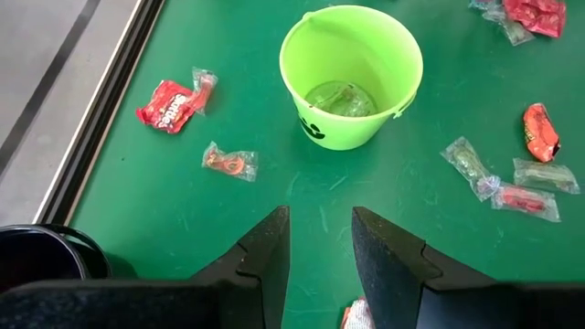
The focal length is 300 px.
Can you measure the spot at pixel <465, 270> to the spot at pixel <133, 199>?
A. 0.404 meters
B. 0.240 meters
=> A
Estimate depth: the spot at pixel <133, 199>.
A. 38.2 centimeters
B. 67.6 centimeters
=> A
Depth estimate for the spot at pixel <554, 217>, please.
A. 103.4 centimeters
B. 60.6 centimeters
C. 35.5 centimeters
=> C
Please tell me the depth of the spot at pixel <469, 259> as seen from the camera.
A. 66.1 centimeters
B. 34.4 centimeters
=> B
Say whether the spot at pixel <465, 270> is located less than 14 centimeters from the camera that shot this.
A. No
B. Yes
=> B
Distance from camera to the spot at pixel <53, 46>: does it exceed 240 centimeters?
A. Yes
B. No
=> B
